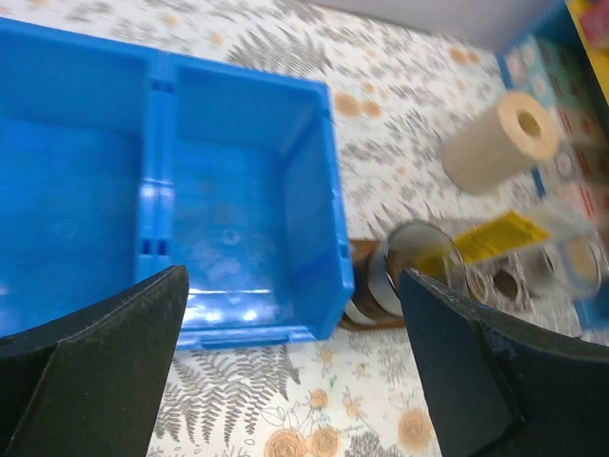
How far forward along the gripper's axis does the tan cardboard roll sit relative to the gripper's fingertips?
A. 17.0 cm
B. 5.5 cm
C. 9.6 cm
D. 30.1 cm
D. 30.1 cm
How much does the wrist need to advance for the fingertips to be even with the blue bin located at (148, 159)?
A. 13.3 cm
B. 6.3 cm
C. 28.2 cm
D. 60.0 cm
A. 13.3 cm
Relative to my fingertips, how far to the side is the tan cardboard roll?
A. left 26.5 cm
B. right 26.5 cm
B. right 26.5 cm
